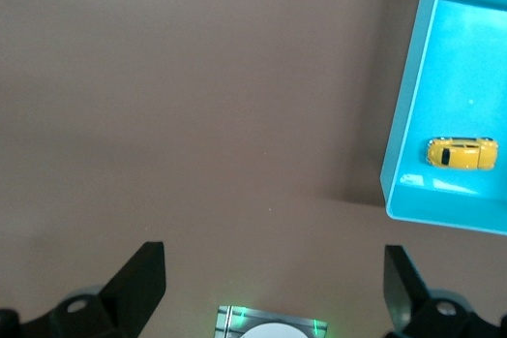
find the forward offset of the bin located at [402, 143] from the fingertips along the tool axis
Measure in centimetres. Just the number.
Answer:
30.1
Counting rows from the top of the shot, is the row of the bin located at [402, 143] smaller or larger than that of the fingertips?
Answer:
smaller
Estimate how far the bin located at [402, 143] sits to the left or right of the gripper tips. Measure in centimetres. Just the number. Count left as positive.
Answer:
-13.7
